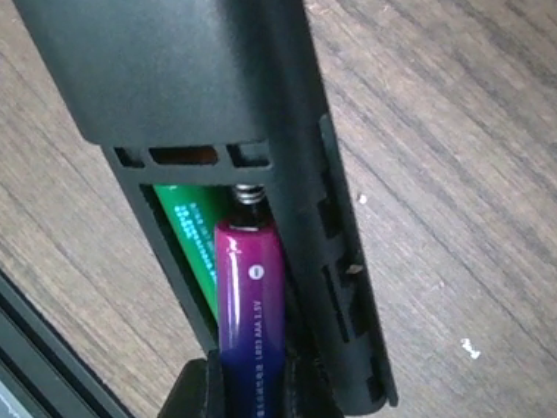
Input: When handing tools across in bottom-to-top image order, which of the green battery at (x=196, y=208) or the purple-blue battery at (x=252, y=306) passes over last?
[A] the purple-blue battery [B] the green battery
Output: B
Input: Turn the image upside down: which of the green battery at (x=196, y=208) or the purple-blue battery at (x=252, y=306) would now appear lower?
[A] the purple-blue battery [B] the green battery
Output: B
